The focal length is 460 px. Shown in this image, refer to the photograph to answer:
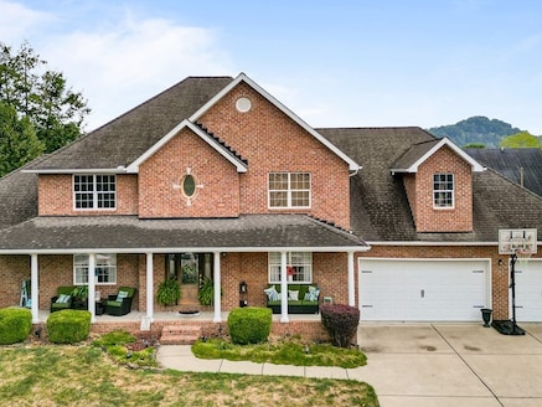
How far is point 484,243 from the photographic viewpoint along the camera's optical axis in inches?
674

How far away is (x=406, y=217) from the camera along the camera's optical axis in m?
18.4

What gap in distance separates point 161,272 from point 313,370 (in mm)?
7030

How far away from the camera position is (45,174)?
58.7 feet

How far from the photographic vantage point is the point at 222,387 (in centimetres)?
1198

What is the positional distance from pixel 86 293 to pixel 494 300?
1520 centimetres

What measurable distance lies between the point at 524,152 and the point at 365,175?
26177 millimetres

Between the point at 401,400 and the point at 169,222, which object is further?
the point at 169,222

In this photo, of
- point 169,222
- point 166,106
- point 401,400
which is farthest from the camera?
point 166,106

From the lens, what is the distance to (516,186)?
19521mm

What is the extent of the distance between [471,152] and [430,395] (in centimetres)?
3355

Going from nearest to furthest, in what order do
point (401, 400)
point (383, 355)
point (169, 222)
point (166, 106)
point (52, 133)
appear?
point (401, 400), point (383, 355), point (169, 222), point (166, 106), point (52, 133)

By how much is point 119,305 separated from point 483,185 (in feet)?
50.7

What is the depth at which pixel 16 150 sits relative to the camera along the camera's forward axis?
2788 centimetres

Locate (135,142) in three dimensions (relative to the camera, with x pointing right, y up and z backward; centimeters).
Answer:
(-557, 254, -1876)

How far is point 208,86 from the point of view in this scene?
21.4m

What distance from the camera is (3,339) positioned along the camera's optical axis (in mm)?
14978

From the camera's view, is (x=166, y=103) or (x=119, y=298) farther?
(x=166, y=103)

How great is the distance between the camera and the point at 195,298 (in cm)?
1739

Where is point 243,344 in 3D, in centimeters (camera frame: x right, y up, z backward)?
(-87, -447, -1498)

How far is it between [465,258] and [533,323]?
3.53m

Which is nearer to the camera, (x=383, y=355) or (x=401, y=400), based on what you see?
(x=401, y=400)

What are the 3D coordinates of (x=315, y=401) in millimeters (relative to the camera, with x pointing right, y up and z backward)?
(1064, -4703, -11301)
